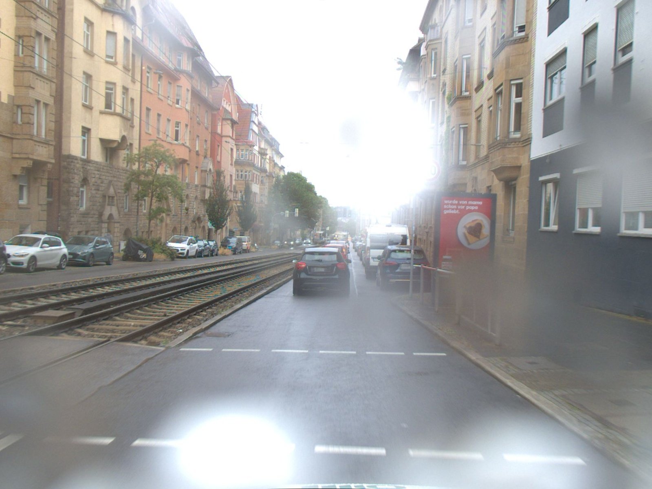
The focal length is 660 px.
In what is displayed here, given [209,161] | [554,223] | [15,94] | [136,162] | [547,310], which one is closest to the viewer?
[547,310]

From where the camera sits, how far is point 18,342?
8920mm

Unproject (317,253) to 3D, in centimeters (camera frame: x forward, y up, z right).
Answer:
(1957, -26, -27)

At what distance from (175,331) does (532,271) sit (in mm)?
13123

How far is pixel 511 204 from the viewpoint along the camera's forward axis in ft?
81.7

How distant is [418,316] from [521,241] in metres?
10.7

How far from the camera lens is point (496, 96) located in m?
24.6

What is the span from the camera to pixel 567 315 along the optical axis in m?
13.2

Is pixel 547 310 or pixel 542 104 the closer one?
pixel 547 310

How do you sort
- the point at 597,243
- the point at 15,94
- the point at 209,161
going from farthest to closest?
the point at 209,161
the point at 15,94
the point at 597,243

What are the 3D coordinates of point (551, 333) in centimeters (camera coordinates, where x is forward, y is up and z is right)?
(1047, -134, 357)

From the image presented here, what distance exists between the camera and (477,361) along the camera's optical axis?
8.44 meters

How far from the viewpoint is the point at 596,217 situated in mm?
15993

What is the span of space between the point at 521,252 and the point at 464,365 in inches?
593

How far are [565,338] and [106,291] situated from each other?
12198mm

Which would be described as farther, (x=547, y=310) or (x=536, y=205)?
(x=536, y=205)

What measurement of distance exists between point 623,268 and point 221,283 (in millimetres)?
14683

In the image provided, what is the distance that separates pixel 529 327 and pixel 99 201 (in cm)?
3888

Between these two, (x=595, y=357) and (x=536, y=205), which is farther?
(x=536, y=205)

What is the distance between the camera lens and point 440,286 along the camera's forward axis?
577 inches

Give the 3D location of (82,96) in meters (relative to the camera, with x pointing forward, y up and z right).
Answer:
(41.38, 8.89, -15.41)

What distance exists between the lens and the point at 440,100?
148ft

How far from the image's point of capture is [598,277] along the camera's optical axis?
50.5ft
